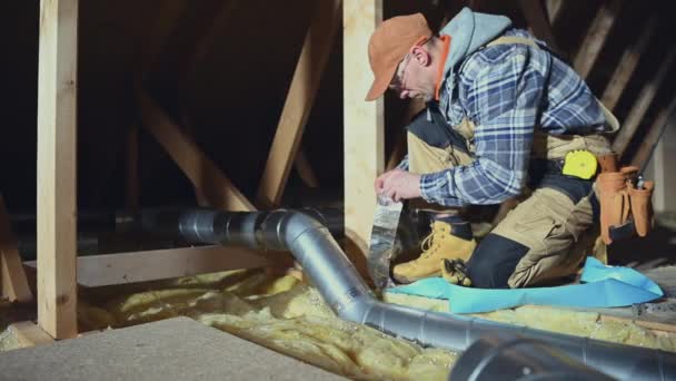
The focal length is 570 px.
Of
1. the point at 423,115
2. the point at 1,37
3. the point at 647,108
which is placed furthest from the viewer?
the point at 647,108

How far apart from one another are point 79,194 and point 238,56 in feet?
4.35

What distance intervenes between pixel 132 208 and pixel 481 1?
7.24ft

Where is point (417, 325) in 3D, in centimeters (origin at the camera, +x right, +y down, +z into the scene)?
(20, 34, 145)

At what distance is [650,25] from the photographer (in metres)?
3.73

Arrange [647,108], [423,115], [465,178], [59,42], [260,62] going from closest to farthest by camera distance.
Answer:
1. [59,42]
2. [465,178]
3. [423,115]
4. [260,62]
5. [647,108]

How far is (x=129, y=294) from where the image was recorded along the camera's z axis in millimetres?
1976

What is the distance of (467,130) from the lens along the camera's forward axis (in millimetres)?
1829

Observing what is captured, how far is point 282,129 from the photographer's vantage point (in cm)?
231

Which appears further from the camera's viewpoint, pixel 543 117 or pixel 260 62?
pixel 260 62

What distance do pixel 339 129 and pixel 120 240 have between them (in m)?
1.78

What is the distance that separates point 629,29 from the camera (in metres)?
3.87

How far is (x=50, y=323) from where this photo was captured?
140cm

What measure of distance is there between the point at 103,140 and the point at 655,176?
424 centimetres

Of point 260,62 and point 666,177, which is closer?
point 260,62

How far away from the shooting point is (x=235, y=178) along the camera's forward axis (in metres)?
4.11

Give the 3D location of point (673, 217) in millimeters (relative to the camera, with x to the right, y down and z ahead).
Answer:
(2519, 205, 4285)

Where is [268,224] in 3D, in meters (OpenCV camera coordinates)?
(-0.23, 0.11, 1.86)

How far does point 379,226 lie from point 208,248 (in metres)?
0.61

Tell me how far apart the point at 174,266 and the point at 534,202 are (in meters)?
1.16

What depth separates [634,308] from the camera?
152 cm

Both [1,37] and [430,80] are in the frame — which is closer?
[430,80]

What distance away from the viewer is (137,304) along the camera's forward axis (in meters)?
1.86
